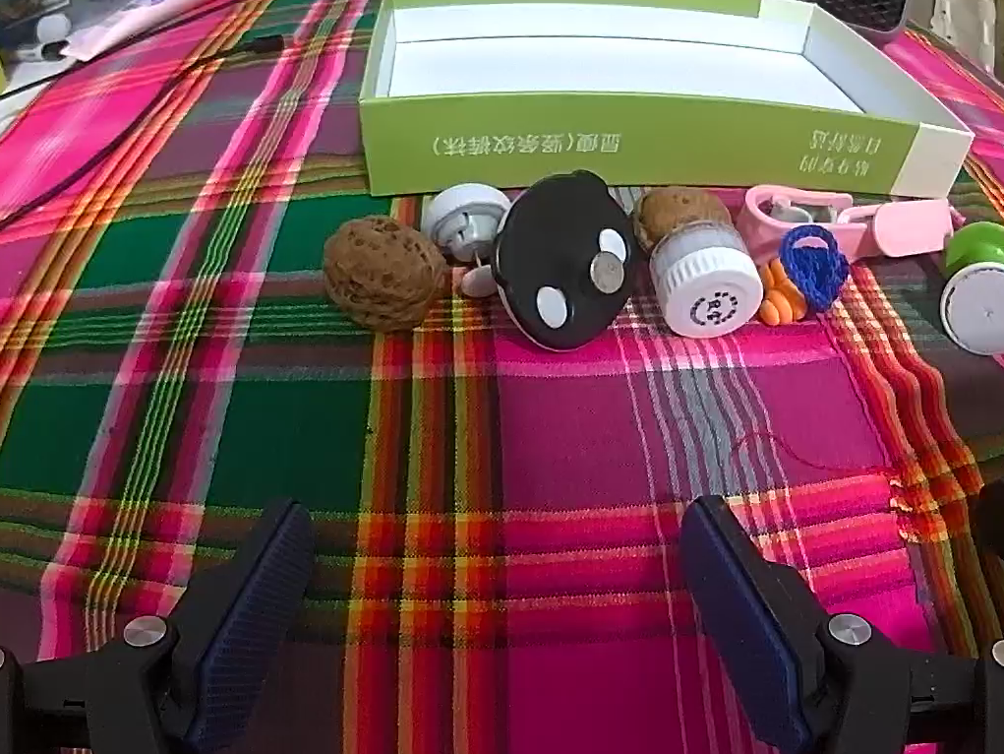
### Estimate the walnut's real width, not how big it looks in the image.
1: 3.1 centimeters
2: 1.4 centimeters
1

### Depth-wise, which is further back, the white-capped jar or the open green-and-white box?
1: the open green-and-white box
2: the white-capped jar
1

